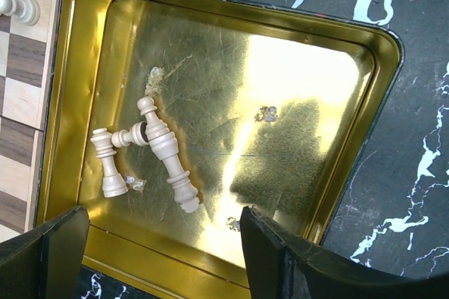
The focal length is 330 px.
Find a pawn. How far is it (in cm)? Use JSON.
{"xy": [23, 8], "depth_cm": 20.3}
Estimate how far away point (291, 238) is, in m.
0.102
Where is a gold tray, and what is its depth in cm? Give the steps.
Pixel: (266, 80)
Opposite edges: (55, 67), (340, 194)
Apparent size = √((340 − 55)² + (194 − 67)²) = 312 px
Physical size ≈ 17.9 cm
Depth = focal length × physical size / apparent size = 330 × 17.9 / 312 = 18.9 cm
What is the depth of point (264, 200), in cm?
21.4
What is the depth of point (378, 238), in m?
0.201
